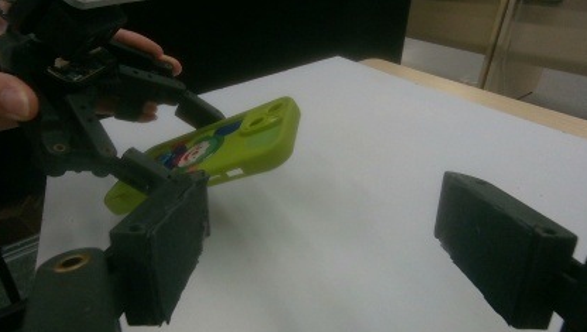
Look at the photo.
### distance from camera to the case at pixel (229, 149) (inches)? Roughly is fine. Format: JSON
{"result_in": 8}

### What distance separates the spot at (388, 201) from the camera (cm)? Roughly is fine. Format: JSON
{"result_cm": 27}

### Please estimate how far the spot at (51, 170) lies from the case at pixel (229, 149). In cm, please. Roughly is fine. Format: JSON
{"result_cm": 10}

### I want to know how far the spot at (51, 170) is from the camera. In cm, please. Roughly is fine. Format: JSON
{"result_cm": 16}

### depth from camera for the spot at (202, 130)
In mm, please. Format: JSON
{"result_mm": 252}

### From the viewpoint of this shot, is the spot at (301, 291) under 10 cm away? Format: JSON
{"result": false}

